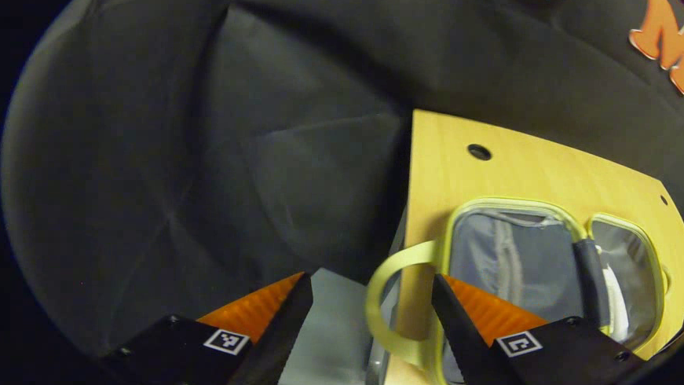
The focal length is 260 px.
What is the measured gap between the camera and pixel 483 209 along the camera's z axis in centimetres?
31.3

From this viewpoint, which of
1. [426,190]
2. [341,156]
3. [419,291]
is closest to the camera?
[419,291]

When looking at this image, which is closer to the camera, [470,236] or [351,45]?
[470,236]

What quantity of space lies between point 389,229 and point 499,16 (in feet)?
2.753

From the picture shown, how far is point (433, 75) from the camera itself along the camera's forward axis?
0.486m

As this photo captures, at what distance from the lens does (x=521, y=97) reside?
44.1 cm

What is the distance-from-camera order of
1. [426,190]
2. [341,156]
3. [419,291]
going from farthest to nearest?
[341,156] > [426,190] > [419,291]

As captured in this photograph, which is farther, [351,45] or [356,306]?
[356,306]

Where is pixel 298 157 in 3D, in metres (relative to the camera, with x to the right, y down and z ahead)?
(-0.116, -0.102, 0.645)

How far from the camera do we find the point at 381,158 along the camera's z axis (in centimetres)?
72.0

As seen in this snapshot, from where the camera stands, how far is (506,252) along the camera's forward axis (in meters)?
0.276

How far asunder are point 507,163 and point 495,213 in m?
0.246

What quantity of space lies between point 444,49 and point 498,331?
21.48 inches

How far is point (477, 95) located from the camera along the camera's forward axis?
496 mm

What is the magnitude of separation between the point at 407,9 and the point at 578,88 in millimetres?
447

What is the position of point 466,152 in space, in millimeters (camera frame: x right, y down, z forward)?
(275, -98, 500)

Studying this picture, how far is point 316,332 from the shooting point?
84.4 cm

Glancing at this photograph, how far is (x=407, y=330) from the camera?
0.777ft

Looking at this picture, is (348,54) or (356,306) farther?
(356,306)

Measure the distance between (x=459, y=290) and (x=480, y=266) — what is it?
0.186 metres

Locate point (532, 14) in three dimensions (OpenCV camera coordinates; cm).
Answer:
(34.6, -38.2, 24.9)

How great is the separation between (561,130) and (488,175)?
32.7cm

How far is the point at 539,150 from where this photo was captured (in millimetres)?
509
